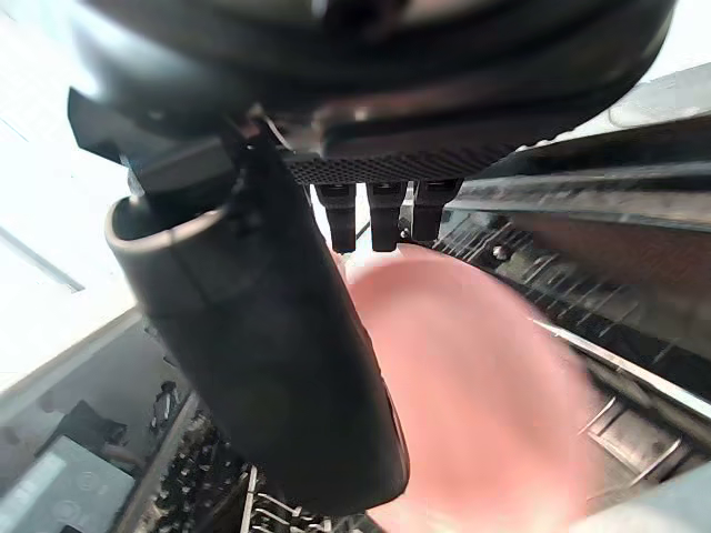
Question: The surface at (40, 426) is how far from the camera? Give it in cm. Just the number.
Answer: 24.6

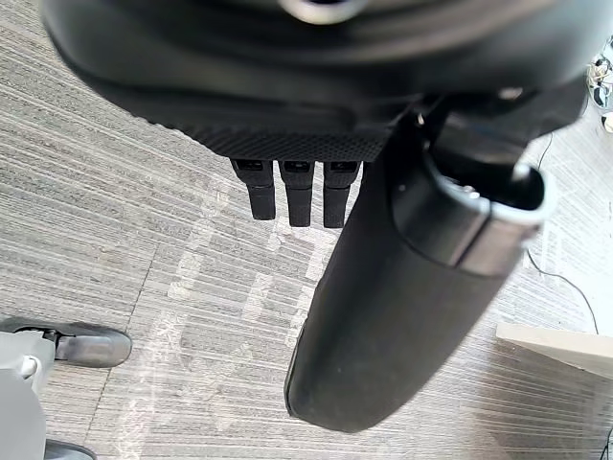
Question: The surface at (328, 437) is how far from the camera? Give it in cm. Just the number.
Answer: 73.8

